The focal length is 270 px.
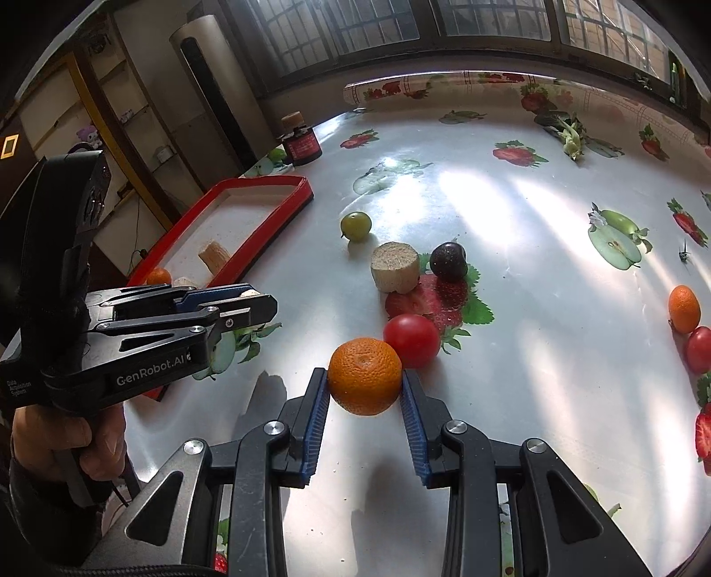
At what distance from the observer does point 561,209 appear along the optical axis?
19.9cm

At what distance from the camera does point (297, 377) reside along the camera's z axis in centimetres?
17.8

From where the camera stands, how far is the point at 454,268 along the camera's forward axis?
0.174 meters

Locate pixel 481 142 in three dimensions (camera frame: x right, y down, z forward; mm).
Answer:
(169, -234, 314)

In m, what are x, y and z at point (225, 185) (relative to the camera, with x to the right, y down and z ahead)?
(-0.229, -0.201, 0.386)

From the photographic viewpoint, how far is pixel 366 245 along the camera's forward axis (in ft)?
0.778

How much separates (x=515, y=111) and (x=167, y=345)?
23.96 inches

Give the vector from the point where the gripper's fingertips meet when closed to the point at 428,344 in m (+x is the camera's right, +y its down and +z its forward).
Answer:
(0.035, -0.015, 0.016)

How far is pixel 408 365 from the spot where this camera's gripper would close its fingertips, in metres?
0.030

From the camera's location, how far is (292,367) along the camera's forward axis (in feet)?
0.602

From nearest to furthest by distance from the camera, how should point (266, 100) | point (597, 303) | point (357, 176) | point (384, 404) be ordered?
point (384, 404)
point (597, 303)
point (357, 176)
point (266, 100)

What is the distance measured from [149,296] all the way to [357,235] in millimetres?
173

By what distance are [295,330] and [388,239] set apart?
0.111 meters

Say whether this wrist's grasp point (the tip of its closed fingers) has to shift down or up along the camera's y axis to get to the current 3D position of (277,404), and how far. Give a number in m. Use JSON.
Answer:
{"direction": "down", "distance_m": 0.030}

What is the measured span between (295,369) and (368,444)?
74 millimetres

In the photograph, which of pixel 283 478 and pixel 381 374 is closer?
pixel 283 478

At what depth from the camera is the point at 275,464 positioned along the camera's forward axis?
66 mm

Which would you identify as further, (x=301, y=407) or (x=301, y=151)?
(x=301, y=151)

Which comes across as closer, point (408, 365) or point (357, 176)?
point (408, 365)

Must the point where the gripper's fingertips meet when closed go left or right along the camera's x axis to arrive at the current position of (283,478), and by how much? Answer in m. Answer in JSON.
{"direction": "left", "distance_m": 0.024}

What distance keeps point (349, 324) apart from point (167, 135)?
7.014 feet

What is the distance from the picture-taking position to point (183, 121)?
1320mm

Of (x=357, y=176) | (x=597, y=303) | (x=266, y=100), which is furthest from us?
(x=266, y=100)

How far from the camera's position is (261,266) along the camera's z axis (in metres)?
0.266

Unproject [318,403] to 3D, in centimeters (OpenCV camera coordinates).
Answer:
(-1.6, 3.6, 9.5)

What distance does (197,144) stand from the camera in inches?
59.33

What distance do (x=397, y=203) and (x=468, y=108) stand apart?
373 mm
